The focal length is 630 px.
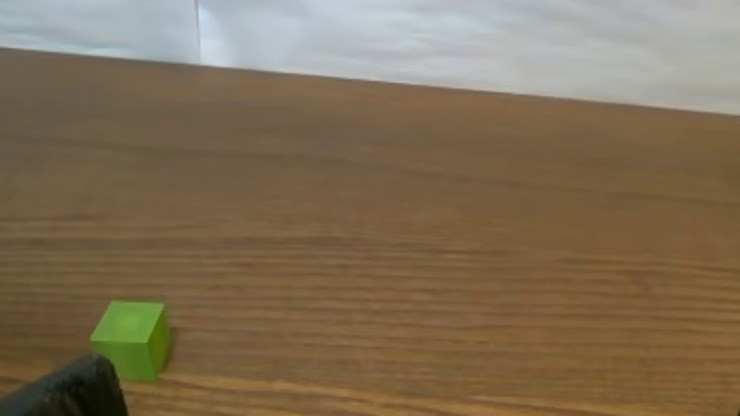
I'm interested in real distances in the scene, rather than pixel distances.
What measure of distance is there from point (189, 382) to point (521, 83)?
0.445 metres

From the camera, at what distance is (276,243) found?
1.355 feet

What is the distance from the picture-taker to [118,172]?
478mm

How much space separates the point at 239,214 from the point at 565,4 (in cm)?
36.2

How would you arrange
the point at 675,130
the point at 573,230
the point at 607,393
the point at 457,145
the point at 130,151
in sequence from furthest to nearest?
the point at 675,130 > the point at 457,145 > the point at 130,151 > the point at 573,230 > the point at 607,393

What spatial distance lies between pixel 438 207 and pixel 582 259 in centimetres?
10.8

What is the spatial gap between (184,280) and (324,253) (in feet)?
0.279

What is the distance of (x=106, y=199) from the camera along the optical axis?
1.467 feet

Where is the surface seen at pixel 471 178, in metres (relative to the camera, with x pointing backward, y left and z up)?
(-0.492, -0.080, 0.024)

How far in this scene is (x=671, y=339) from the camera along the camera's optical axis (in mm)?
348

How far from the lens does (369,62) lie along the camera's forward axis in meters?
0.631

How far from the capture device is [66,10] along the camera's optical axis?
63.6cm

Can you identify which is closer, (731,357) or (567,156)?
(731,357)

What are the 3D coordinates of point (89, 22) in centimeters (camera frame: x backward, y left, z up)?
(-64.0, 27.2, 18.2)

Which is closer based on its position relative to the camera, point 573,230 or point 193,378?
point 193,378

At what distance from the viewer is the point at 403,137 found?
1.776 ft

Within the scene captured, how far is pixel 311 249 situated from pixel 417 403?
13.8cm

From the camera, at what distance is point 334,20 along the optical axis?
0.610 metres

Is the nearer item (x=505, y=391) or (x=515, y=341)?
(x=505, y=391)

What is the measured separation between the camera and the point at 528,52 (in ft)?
1.995

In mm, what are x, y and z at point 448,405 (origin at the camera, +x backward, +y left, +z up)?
(-308, -39, -97)

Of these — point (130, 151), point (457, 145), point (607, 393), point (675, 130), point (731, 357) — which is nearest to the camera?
point (607, 393)

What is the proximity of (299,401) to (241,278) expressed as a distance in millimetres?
101
